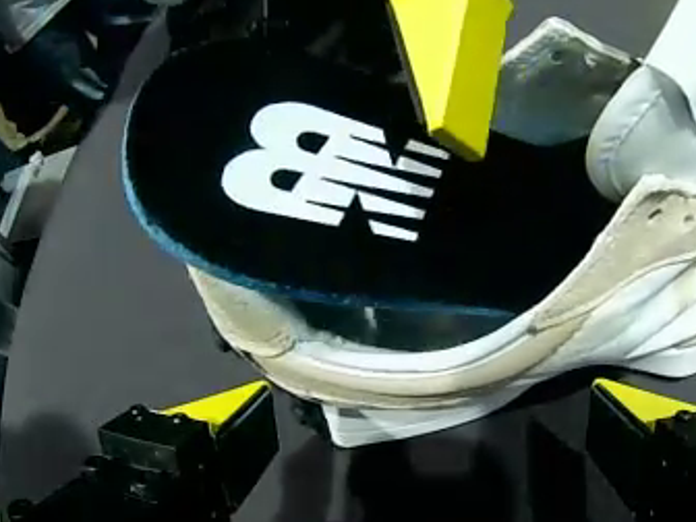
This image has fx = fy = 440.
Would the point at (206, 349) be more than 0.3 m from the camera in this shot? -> no
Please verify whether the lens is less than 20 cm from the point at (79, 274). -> no
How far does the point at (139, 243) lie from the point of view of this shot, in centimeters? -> 27.3
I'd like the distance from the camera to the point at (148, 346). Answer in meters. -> 0.235
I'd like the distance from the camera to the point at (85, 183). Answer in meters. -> 0.326
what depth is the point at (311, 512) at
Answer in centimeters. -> 17.4
